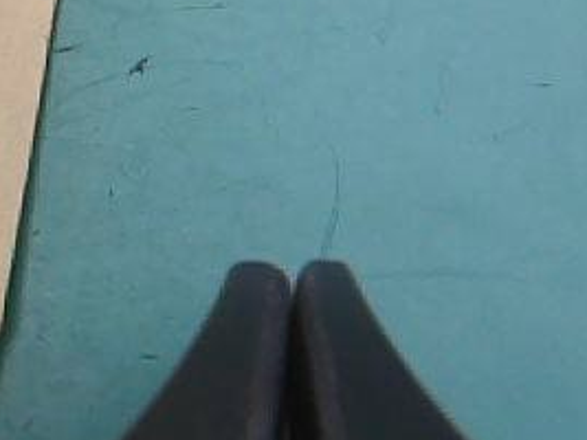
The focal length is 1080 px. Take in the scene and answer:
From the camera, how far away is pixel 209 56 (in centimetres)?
26.7

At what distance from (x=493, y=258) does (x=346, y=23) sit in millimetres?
68

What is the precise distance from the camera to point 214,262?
0.260 meters

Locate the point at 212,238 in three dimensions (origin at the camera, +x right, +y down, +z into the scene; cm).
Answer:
(-1.9, 0.4, 26.1)

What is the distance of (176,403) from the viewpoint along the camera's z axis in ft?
0.298

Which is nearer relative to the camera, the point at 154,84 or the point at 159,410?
the point at 159,410

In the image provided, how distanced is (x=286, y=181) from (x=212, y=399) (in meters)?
0.174

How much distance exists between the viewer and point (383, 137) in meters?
0.268

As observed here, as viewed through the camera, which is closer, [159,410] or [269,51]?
[159,410]

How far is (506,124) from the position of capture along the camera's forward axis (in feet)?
0.890

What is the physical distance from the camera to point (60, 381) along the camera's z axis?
0.254m

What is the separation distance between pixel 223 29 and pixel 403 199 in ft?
0.201

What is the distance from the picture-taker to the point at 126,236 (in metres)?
0.259

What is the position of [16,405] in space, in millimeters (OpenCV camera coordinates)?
(-62, 41, 252)

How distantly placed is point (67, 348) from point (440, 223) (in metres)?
0.092

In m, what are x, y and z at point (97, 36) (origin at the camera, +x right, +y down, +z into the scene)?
(-0.049, -0.045, 0.266)

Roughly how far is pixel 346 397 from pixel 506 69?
0.640 ft

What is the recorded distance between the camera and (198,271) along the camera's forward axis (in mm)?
259

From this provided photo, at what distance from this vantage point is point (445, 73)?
0.892ft

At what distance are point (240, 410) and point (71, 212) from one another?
0.177 meters

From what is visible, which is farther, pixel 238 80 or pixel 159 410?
pixel 238 80
